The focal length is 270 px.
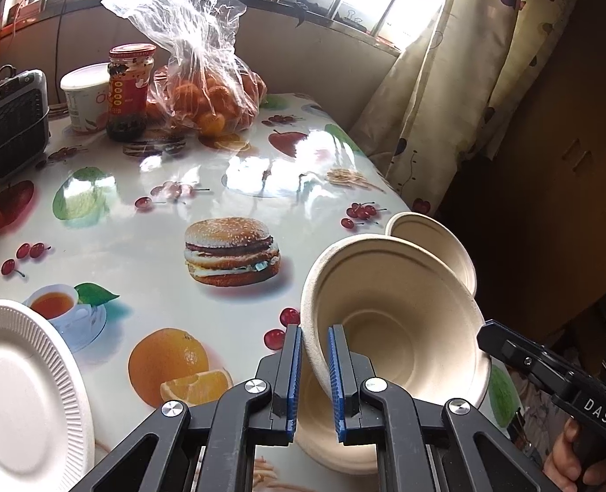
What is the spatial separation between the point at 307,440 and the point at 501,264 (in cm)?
94.8

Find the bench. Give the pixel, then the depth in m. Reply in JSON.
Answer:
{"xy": [138, 255], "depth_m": 0.215}

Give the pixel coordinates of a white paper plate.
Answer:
[14,409]

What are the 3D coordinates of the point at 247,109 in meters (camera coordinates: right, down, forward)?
(-0.087, -0.212, 0.378)

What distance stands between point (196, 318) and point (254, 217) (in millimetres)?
131

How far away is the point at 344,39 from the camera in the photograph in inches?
21.00

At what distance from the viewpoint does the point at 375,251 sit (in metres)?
0.175

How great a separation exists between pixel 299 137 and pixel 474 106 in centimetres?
38.0

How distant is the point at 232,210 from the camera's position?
28.9 cm

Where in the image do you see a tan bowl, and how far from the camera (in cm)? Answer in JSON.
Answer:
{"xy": [394, 321], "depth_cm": 18.6}

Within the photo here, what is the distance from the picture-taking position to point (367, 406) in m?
0.070

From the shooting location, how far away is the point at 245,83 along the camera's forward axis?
0.383 metres

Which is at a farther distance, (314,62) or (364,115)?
(364,115)

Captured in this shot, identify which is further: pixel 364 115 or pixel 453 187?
pixel 453 187

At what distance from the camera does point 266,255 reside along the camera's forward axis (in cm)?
26.7

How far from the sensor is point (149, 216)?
0.245 metres

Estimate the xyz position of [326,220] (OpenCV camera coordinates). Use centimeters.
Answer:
(2.9, -3.1, 33.2)

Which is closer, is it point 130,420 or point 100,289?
point 130,420

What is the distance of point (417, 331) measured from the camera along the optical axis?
17.8cm

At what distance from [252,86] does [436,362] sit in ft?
1.487
